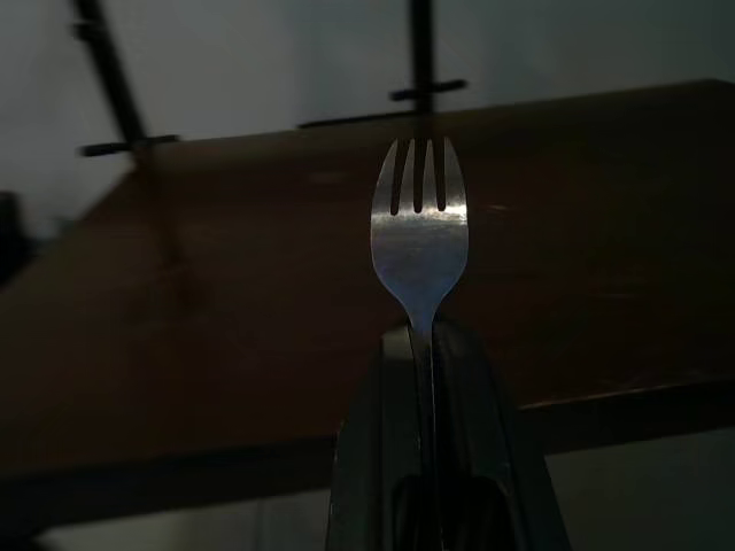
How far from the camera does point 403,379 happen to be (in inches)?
3.23

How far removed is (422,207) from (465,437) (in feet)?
0.226

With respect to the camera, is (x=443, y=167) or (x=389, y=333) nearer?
(x=389, y=333)

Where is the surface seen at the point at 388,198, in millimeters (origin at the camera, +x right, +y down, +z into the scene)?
(6, -20, 130)

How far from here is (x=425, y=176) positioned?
0.133 m

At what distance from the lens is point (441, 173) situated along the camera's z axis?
0.136 meters

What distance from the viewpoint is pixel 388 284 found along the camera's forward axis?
11.3 cm

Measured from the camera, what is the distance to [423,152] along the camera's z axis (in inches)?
5.63

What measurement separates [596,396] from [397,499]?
0.144 metres

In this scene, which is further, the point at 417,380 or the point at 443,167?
the point at 443,167

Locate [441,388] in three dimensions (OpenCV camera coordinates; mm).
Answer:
(13, 21, 82)

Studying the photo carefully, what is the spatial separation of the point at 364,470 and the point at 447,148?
0.102m

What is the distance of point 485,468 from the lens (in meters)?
0.067

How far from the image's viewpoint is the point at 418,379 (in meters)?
0.088

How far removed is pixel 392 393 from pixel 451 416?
1.1 centimetres

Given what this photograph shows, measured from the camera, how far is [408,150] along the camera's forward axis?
0.150 meters

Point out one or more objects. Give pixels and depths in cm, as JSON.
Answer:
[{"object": "metal fork", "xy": [419, 235], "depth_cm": 11.9}]
